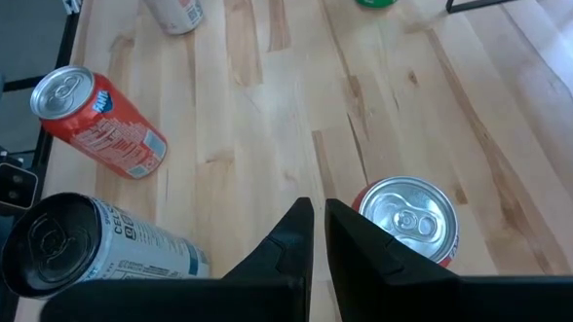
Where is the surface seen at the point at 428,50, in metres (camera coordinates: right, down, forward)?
(0.170, -0.133, 0.374)

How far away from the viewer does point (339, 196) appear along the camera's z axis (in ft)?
1.030

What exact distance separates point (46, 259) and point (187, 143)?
21.6 centimetres

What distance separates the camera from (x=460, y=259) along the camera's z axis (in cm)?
27.2

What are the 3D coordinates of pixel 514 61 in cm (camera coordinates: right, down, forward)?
(25.9, -11.3, 34.9)

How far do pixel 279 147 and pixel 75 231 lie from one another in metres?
0.213

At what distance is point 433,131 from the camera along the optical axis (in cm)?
32.8

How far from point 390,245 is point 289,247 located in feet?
0.074

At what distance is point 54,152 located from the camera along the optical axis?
1.297 ft

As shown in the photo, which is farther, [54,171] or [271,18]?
[271,18]

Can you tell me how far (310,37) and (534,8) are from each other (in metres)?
0.277

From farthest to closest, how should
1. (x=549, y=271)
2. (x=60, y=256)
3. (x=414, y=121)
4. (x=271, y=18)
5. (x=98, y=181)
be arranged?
(x=271, y=18) → (x=98, y=181) → (x=414, y=121) → (x=549, y=271) → (x=60, y=256)

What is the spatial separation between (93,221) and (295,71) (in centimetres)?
28.6

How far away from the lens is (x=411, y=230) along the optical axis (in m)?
0.172

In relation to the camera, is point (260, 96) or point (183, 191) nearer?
point (183, 191)

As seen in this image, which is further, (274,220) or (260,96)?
(260,96)

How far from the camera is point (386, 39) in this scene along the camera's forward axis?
1.279ft

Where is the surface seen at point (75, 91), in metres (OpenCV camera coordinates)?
(-0.171, -0.056, 0.261)

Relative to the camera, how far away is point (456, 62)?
36.0 centimetres

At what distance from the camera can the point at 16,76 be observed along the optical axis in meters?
0.484

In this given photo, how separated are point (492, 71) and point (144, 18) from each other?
0.478 meters

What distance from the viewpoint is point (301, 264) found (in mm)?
64

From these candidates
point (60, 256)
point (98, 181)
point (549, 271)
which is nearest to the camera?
point (60, 256)
